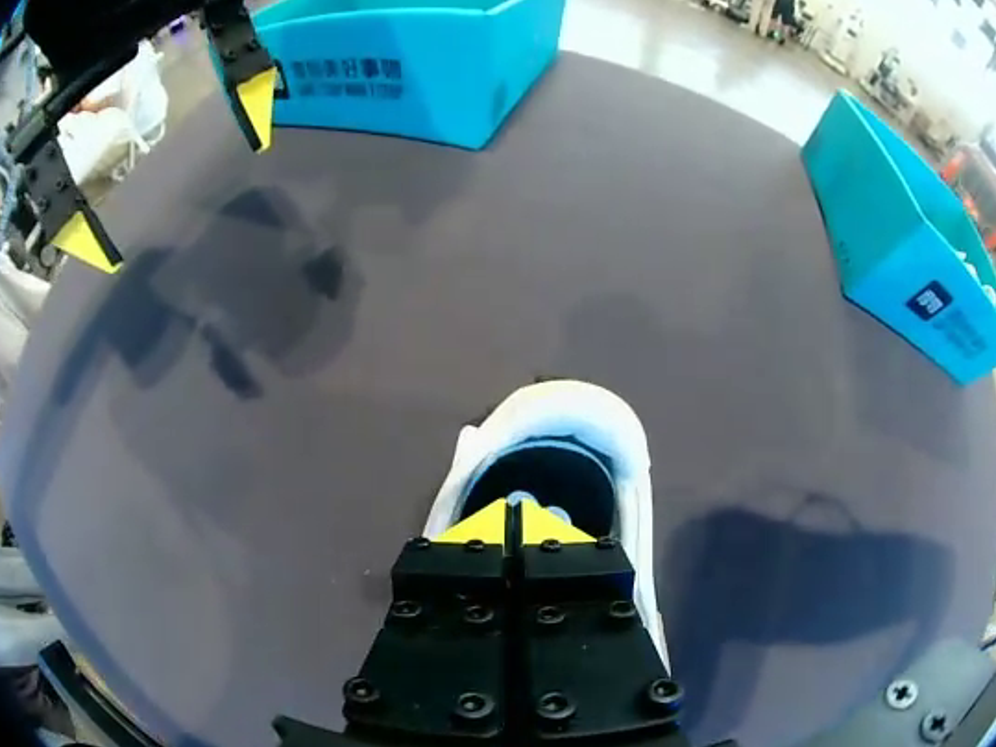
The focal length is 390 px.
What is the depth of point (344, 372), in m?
0.236
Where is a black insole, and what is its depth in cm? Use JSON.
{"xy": [570, 481], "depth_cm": 12.9}
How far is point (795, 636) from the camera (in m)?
0.177
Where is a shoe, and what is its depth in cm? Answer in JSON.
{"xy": [560, 444], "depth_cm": 12.1}
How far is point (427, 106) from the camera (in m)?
0.297
